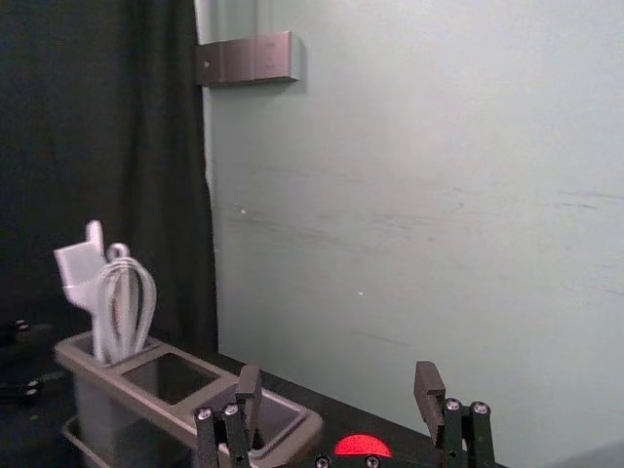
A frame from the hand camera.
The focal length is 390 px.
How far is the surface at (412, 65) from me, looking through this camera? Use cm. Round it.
~68 cm
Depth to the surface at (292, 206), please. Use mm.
~864 mm
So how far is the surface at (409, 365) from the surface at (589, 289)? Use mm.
~350 mm
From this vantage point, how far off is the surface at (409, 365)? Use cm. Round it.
~78 cm
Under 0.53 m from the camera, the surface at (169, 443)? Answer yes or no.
Yes
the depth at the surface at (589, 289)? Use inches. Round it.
~24 in
